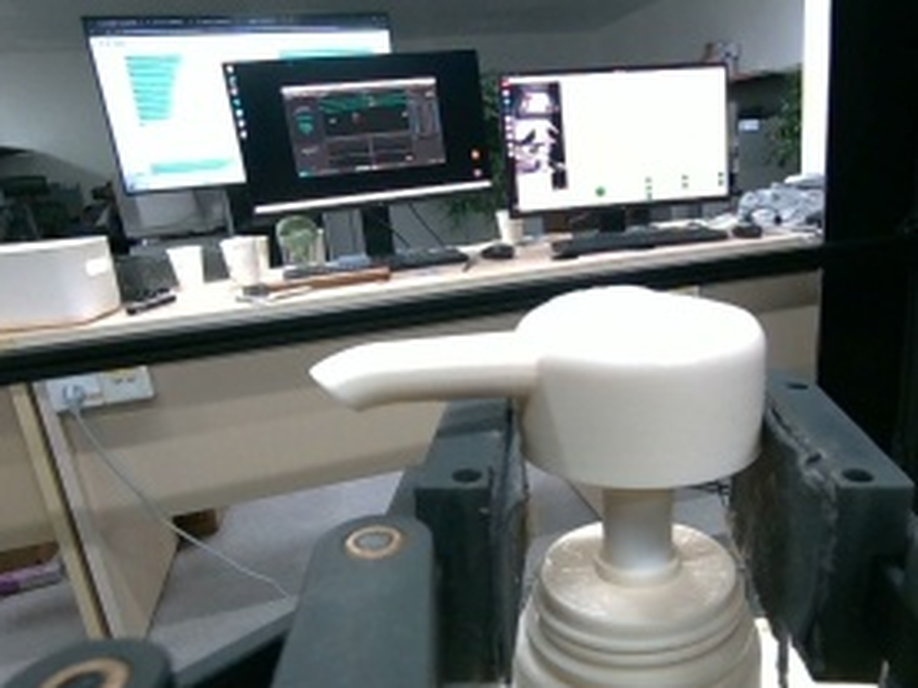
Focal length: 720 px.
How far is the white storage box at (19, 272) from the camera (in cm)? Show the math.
Actual size ≈ 15.0 cm
Edges: (17, 243), (25, 326)
Size in pixels = √((25 − 17)² + (326 − 243)²) = 83 px
Distance from the camera = focal length × actual size / size in pixels = 720 × 15.0 / 83 = 130.1 cm
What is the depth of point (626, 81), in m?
1.868
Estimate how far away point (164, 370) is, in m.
1.380
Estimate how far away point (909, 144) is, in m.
1.327
